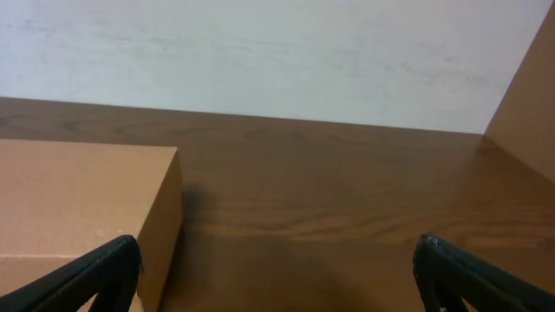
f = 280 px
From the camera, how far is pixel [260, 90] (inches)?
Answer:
23.5
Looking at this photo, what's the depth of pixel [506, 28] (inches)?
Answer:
21.8
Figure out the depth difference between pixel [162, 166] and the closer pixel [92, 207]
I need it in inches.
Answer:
2.1
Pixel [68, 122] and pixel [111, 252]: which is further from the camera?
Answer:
pixel [68, 122]
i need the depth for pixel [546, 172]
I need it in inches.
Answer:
20.5
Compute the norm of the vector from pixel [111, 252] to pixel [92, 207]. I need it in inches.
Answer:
5.5
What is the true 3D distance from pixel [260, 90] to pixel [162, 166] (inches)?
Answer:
15.2
